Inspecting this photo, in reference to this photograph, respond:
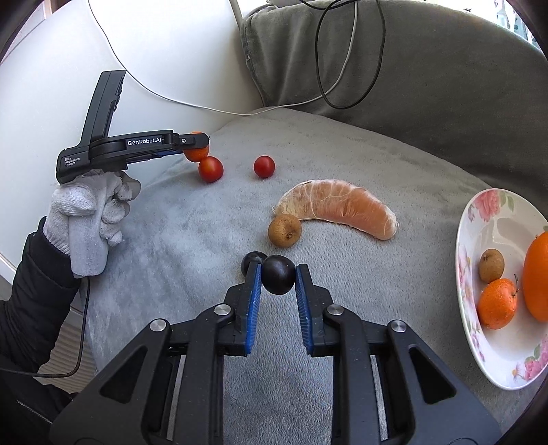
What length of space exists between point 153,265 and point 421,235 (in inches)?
10.18

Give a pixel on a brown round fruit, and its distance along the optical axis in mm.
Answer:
[284, 230], 166 mm

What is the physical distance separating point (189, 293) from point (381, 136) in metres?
0.288

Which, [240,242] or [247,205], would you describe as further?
[247,205]

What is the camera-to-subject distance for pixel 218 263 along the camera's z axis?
7.11 inches

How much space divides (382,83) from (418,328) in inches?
10.70

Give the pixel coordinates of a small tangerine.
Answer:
(497, 303)

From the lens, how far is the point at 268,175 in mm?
235

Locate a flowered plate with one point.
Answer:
(480, 219)

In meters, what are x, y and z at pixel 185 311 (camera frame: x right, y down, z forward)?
(-0.075, 0.081, 0.154)

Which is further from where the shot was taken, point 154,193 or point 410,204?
point 154,193

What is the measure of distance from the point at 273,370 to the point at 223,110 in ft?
1.325

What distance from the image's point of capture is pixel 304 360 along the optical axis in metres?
0.114

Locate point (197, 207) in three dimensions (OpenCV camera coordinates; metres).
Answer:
(-0.090, -0.010, 0.235)

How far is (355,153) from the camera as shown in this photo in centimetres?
23.1

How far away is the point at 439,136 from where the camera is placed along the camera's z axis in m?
0.195

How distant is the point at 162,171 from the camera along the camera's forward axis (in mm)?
330

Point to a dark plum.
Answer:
[277, 274]

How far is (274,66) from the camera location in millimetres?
302

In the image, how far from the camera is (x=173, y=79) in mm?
264

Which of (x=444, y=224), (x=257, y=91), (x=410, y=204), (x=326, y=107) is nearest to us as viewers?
(x=444, y=224)

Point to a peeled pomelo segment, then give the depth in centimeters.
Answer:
[338,207], 17.6 centimeters
